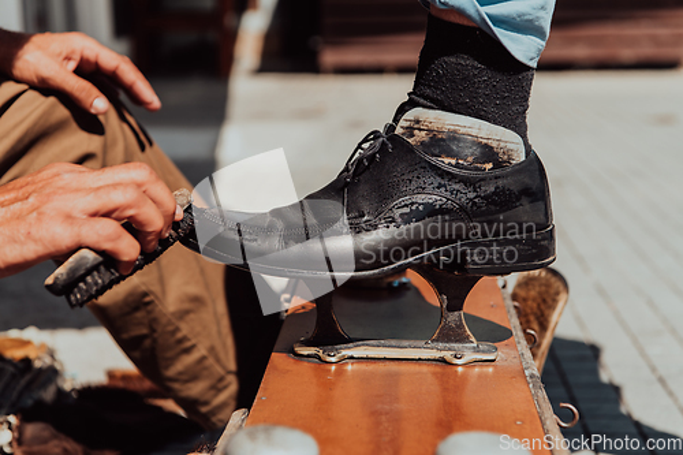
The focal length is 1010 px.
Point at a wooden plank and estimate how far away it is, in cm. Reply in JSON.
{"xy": [399, 384], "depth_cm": 79.3}
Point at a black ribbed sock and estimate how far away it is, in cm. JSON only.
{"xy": [470, 77], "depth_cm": 81.4}
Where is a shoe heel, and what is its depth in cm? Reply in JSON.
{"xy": [499, 254], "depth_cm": 81.5}
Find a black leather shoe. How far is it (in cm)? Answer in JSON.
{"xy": [402, 209], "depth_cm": 81.1}
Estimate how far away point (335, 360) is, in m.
0.824
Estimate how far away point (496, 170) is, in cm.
81.4
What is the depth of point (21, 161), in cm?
90.7
